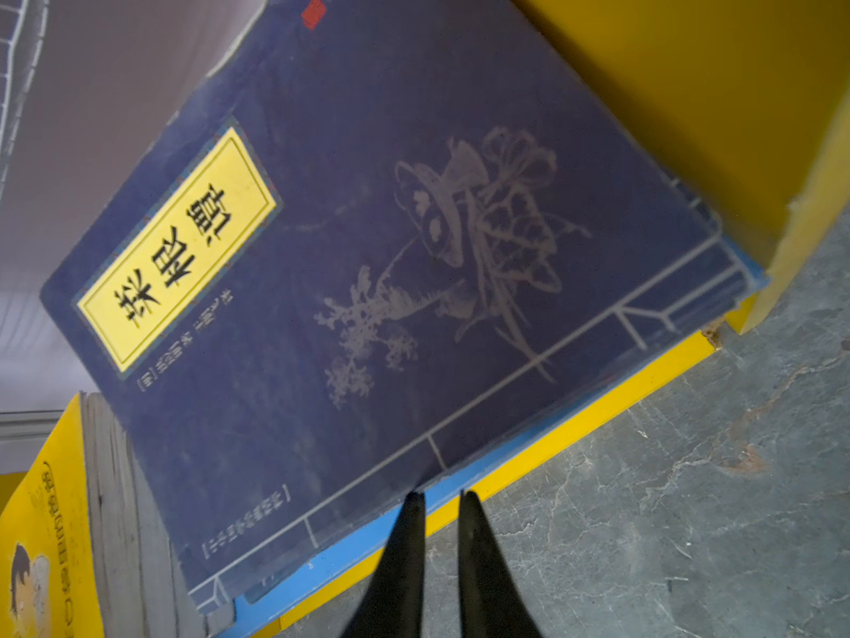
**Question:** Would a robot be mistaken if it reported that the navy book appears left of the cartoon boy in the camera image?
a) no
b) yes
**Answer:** b)

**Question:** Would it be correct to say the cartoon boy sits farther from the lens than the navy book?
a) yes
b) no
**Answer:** a)

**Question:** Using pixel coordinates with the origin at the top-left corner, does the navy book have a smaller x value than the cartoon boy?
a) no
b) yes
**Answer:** a)

